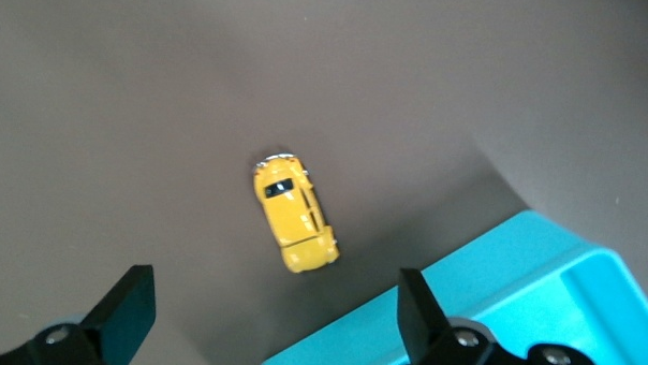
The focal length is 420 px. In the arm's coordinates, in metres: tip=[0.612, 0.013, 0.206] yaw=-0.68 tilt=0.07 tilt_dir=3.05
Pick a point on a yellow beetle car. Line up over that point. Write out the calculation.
Yellow beetle car: at (284, 189)
Spot straight below the gripper: (307, 156)
Gap right in the picture: about -0.018 m
Gap up in the picture: about -0.022 m
Picture right, in the arm's axes = (cos(yaw), sin(yaw)) = (cos(-0.68), sin(-0.68)) = (0.778, -0.629)
Picture up, in the arm's axes = (-sin(yaw), cos(yaw)) = (0.629, 0.778)
Move = gap right * picture right + gap up * picture up = -0.018 * (0.778, -0.629) + (-0.022) * (0.629, 0.778) = (-0.028, -0.006) m
Target = tip + move = (0.612, 0.013) + (-0.028, -0.006) = (0.584, 0.007) m
Distance to move = sqrt((-0.028)^2 + (-0.006)^2) = 0.029 m
Lined up to begin with (within 0.02 m)? 0.029 >= 0.02, so no
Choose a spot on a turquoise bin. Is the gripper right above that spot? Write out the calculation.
Turquoise bin: at (527, 279)
Spot straight below the gripper: (307, 156)
Gap right in the picture: about 0.155 m
Gap up in the picture: about -0.064 m
Picture right, in the arm's axes = (cos(yaw), sin(yaw)) = (cos(-0.68), sin(-0.68)) = (0.778, -0.629)
Picture up, in the arm's axes = (-sin(yaw), cos(yaw)) = (0.629, 0.778)
Move = gap right * picture right + gap up * picture up = 0.155 * (0.778, -0.629) + (-0.064) * (0.629, 0.778) = (0.080, -0.147) m
Target = tip + move = (0.612, 0.013) + (0.080, -0.147) = (0.692, -0.134) m
Distance to move = sqrt(0.080^2 + (-0.147)^2) = 0.167 m
Lined up (within 0.02 m)? 0.167 >= 0.02, so no
